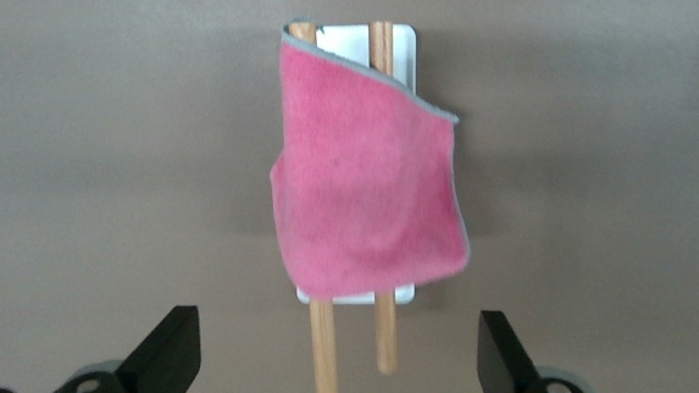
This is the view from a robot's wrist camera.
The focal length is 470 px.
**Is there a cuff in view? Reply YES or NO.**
NO

